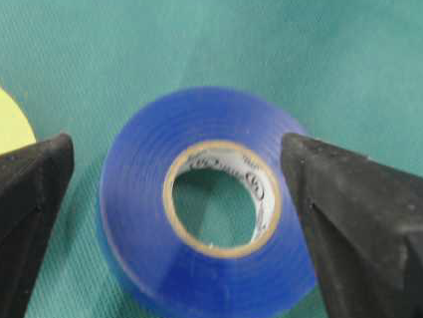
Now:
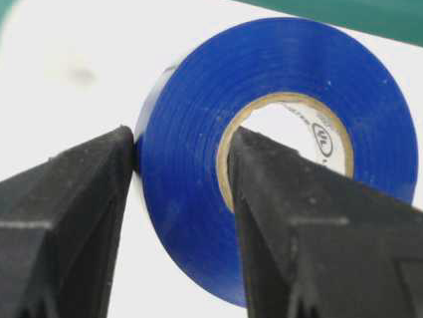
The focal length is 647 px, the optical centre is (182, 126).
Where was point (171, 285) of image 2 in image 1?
out of view
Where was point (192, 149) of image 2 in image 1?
moved
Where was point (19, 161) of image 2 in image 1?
out of view
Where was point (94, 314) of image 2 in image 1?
on the gripper
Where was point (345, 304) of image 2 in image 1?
on the gripper
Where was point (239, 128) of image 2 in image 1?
moved
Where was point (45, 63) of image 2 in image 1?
out of view
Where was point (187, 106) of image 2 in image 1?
moved
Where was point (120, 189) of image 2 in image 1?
on the gripper
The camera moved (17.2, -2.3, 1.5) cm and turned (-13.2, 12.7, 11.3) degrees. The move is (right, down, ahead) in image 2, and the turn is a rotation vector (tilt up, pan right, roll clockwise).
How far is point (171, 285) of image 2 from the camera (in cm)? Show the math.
Same point in image 1: out of view, so can't triangulate
Estimated depth ≈ 25.6 cm
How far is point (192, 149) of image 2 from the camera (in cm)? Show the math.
Same point in image 1: it moved, so can't triangulate
Estimated depth ≈ 15.2 cm
